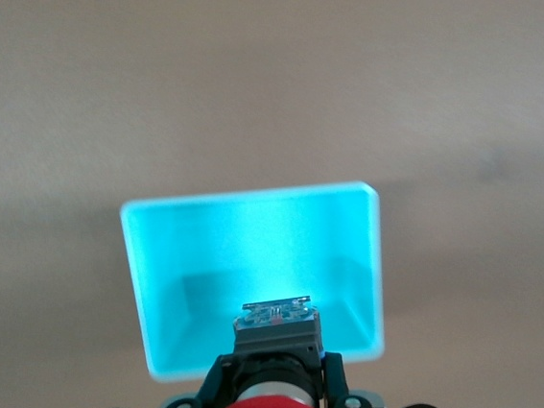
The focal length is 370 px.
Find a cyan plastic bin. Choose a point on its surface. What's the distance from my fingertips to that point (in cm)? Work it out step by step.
Where the fingertips would meet: at (278, 375), depth ≈ 16.4 cm
Cyan plastic bin: at (208, 254), depth ≈ 28.5 cm
Forward = object depth - fingertip depth = 28.5 - 16.4 = 12.1 cm
Right of the fingertips ≈ -6.2 cm
Down from the fingertips ≈ -4.7 cm
Distance = √(forward² + right² + down²) = √(12.1² + (-6.2)² + (-4.7)²) = 14.4 cm
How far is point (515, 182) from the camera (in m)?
0.289
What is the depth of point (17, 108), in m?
0.253
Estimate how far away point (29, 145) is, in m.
0.258
